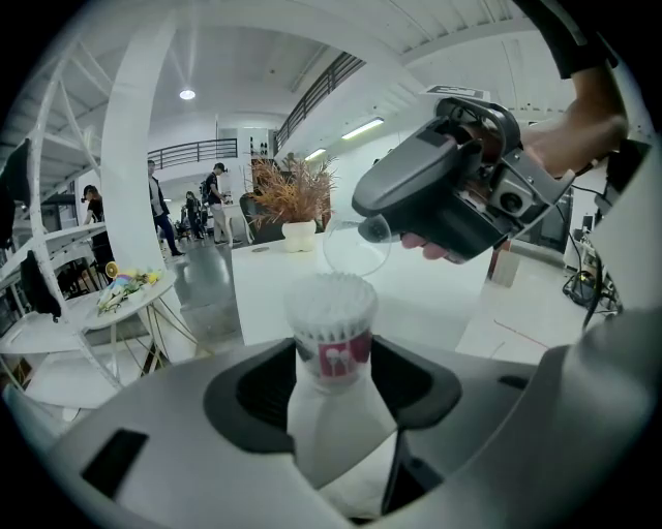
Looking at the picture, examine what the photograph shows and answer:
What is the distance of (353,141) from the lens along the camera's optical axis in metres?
3.33

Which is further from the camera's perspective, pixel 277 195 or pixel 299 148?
pixel 299 148

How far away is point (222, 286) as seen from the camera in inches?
48.52

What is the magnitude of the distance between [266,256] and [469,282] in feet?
1.51

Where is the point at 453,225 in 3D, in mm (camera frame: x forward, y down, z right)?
(105, -31, 96)

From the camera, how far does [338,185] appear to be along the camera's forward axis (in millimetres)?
4225

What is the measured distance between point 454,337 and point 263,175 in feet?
1.50

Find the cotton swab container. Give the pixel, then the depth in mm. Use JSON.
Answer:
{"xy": [332, 355], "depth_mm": 74}

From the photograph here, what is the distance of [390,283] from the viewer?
244mm

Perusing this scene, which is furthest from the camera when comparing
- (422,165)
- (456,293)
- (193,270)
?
(193,270)

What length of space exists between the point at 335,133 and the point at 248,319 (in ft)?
14.89

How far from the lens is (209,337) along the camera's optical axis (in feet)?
2.47

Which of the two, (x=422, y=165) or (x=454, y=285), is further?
(x=454, y=285)

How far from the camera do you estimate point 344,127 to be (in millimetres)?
2934

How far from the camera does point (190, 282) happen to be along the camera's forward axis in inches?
50.49

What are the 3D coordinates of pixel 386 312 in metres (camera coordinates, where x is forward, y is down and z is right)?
(0.180, 0.058, 0.064)

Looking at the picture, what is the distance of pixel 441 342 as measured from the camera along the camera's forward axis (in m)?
0.13

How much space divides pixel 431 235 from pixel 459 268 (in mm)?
254
